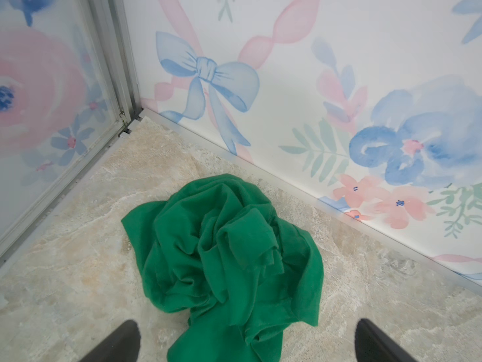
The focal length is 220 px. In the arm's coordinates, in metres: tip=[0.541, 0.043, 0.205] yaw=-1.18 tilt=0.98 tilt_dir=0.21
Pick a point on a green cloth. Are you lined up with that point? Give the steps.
Green cloth: pixel (229, 262)
Going straight down, the gripper lands at: (209, 330)
Error right in the image ≈ 0.008 m
Error up in the image ≈ 0.049 m
Image right, in the arm's axes = (cos(yaw), sin(yaw)) = (cos(-1.18), sin(-1.18)) = (0.381, -0.925)
Image up, in the arm's axes = (-sin(yaw), cos(yaw)) = (0.925, 0.381)
Move = error right × image right + error up × image up = 0.008 × (0.381, -0.925) + 0.049 × (0.925, 0.381) = (0.048, 0.011) m
Target = tip + move = (0.541, 0.043) + (0.048, 0.011) = (0.589, 0.054) m
Distance to move = √(0.048² + 0.011²) = 0.049 m
Lined up (within 0.02 m)? 0.049 ≥ 0.02, so no
